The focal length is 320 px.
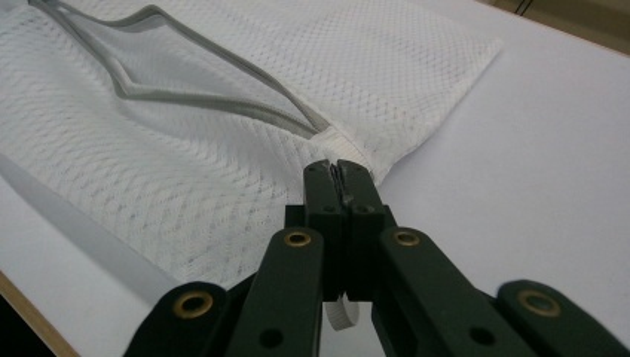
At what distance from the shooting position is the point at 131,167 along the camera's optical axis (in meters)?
0.155

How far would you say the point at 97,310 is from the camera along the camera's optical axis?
0.122 m

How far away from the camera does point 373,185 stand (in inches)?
3.56

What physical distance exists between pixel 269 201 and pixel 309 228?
0.075 meters

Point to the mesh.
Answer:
[149,179]

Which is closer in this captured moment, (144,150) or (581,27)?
(144,150)

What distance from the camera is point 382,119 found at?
214mm

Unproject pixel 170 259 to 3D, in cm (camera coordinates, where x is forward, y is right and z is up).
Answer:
(11.9, -5.3, -3.0)

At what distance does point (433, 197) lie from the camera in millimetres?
178

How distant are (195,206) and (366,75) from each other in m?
0.172

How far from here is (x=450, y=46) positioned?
0.301 m

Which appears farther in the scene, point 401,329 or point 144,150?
point 144,150

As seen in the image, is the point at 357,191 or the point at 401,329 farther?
the point at 357,191

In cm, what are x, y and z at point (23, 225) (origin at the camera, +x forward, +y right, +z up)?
(14.1, -12.8, -2.0)

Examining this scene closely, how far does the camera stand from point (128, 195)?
0.139 metres

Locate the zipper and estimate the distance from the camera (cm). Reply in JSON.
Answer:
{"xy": [199, 95], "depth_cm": 18.3}

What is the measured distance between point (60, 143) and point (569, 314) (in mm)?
208

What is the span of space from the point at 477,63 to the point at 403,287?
0.290 meters

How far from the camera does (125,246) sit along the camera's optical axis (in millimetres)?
130
